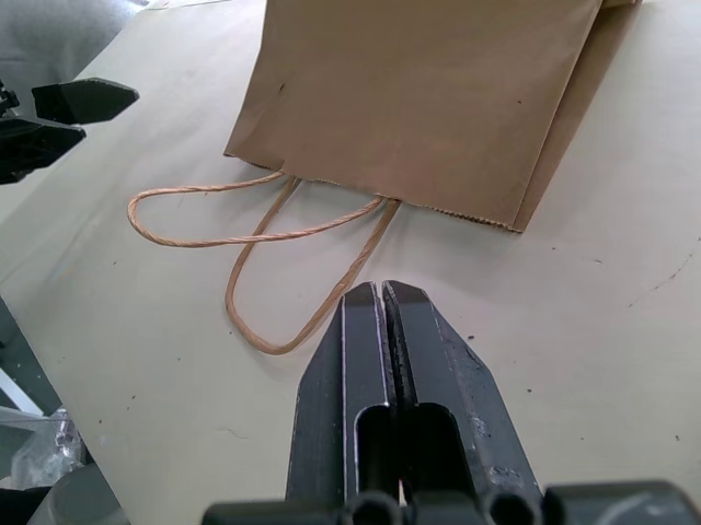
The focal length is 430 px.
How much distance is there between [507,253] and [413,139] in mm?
68

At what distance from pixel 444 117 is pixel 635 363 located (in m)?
0.12

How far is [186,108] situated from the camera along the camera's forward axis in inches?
14.56

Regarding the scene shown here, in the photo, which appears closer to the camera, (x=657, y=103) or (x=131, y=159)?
(x=657, y=103)

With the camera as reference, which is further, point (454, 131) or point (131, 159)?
point (131, 159)

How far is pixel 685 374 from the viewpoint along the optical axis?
0.409ft

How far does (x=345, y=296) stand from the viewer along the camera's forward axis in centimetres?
8.6

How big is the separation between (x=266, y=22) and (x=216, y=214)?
130 mm

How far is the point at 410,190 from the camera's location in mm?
194

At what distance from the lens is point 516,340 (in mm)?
149

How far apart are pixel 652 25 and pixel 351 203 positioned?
0.518 ft

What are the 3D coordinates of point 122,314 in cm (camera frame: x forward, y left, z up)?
(26.1, 13.5, -3.1)

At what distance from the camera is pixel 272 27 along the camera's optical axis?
272mm

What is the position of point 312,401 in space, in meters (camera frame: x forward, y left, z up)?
(0.066, 0.005, -0.021)

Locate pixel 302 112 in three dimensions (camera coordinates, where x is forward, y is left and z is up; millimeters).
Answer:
(247, 24, 87)

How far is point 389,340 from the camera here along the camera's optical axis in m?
0.08

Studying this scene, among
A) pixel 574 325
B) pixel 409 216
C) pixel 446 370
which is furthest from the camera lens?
pixel 409 216

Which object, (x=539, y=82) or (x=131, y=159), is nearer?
(x=539, y=82)

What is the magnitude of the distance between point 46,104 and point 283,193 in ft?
0.59

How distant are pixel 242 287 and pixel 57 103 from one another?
19.6cm

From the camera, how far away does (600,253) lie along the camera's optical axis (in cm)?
15.1

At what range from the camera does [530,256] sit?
0.16 metres

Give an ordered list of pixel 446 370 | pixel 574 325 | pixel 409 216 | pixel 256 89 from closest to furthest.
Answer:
1. pixel 446 370
2. pixel 574 325
3. pixel 409 216
4. pixel 256 89
